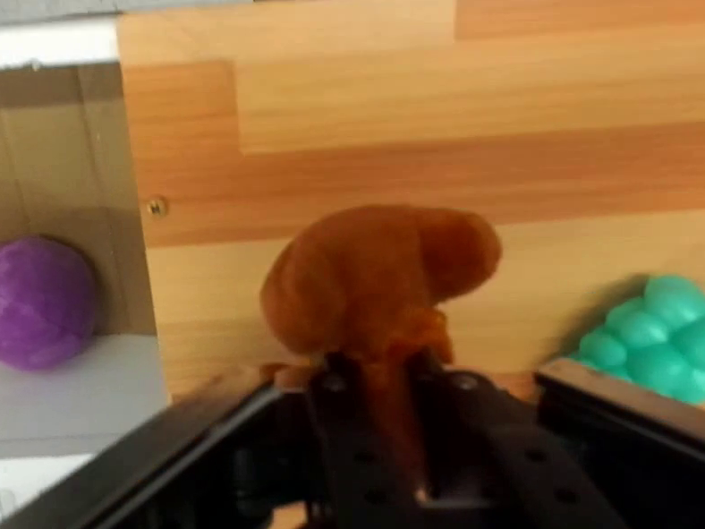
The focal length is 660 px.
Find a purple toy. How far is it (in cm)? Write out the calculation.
Location: (28, 302)
Opposite edges: (29, 236), (29, 371)
Span in pixels = 371 − 236 = 135 px
Actual span ≈ 6.6 cm
Distance from the camera = focal length × actual span / span in pixels = 660 × 6.6 / 135 = 32.3 cm
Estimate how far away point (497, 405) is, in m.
0.120
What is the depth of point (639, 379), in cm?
23.7
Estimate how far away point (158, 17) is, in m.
0.208
